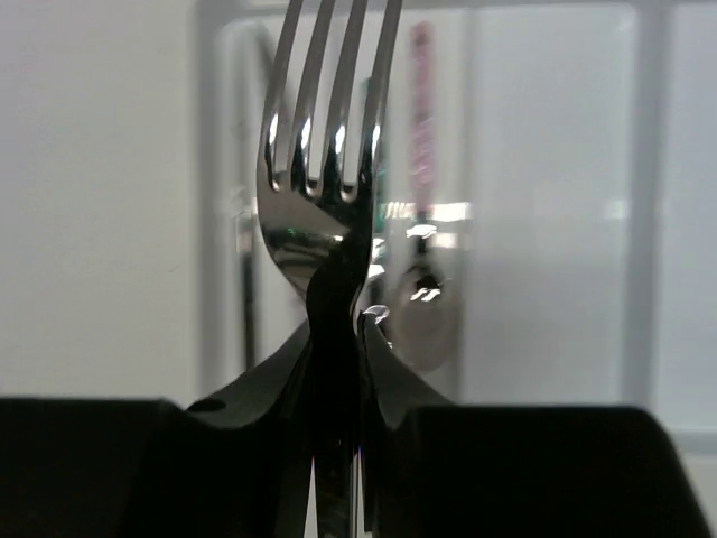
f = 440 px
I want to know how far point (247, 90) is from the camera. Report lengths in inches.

It's roughly 11.3 inches from the lens.

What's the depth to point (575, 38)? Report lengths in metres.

Maybe 0.262 metres.

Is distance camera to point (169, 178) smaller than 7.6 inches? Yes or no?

no

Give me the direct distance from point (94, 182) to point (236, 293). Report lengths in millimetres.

I get 129 millimetres.

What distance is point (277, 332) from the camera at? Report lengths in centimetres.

Somewhere near 29.3 centimetres.

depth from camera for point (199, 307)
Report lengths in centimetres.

I'd estimate 30.2 centimetres.

